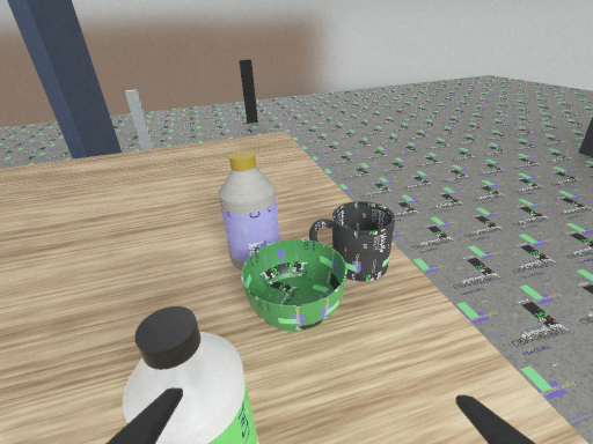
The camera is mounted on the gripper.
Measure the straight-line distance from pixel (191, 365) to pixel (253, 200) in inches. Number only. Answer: 9.0
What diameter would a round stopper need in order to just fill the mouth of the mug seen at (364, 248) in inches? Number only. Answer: 2.6
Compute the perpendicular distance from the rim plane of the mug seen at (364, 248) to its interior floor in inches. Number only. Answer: 2.6
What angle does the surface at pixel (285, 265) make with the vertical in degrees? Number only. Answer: 21
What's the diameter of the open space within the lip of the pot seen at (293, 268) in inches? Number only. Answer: 4.2
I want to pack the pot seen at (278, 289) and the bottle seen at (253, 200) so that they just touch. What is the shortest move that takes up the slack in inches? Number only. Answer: 0.7
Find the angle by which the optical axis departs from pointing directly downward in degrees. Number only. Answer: 59
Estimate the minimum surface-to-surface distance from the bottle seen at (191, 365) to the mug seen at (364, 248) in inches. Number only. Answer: 7.6
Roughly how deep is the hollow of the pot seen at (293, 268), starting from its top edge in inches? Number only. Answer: 1.8
